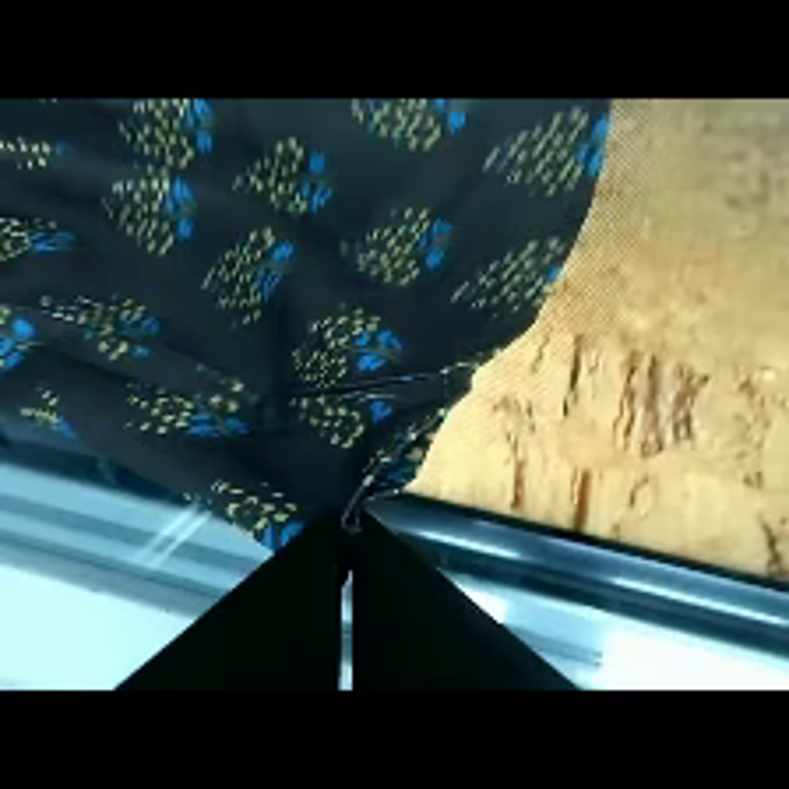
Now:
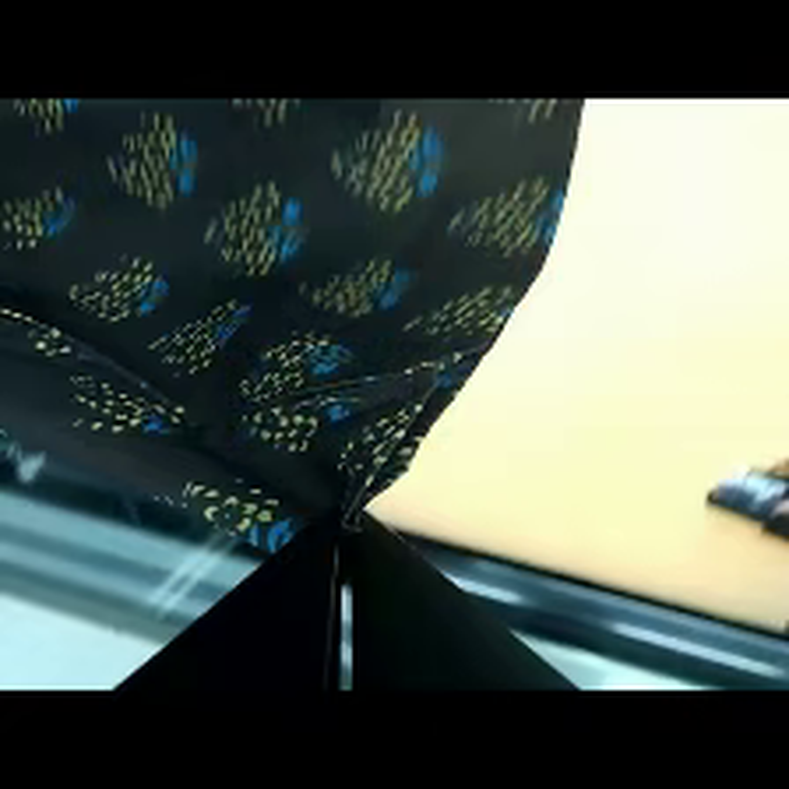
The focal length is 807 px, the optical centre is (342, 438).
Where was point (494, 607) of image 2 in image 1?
[491, 561]
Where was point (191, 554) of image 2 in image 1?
[175, 517]
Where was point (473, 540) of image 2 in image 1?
[470, 496]
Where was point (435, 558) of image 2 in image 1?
[429, 515]
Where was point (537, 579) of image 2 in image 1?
[538, 536]
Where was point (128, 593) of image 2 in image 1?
[109, 555]
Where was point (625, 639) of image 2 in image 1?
[632, 597]
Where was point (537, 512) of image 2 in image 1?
[538, 465]
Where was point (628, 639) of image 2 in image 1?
[635, 597]
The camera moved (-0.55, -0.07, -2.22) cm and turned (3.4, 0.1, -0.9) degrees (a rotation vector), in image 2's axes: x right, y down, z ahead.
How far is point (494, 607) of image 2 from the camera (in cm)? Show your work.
In image 1: (491, 561)
Lens distortion: small
With the camera's turn undone = (491, 561) rotated by (-3.4, -0.1, 0.9) degrees = (489, 613)
Parallax in y = 613 - 607 = 6 px, too small to triangulate
Estimated depth: about 33.0 cm
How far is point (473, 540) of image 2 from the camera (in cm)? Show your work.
In image 1: (470, 496)
Lens distortion: small
With the camera's turn undone = (470, 496) rotated by (-3.4, -0.1, 0.9) degrees = (468, 546)
Parallax in y = 546 - 540 = 6 px, too small to triangulate
Estimated depth: about 32.6 cm
